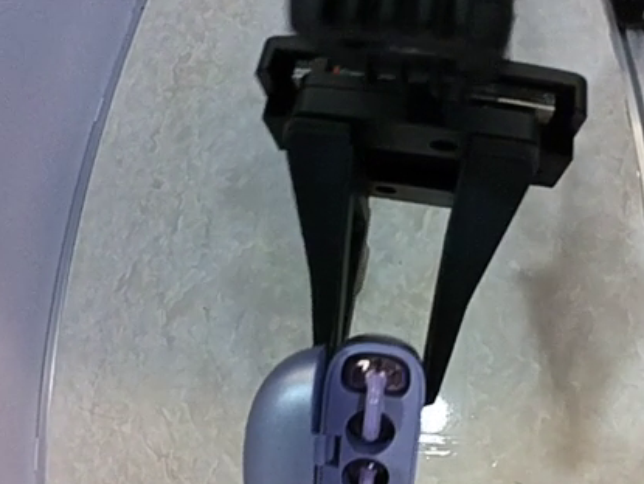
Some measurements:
Depth reading at point (430,28) in cm?

7.0 centimetres

Depth reading at point (149,351) in cm?

58.3 centimetres

Depth reading at point (529,28) in cm?

52.9 centimetres

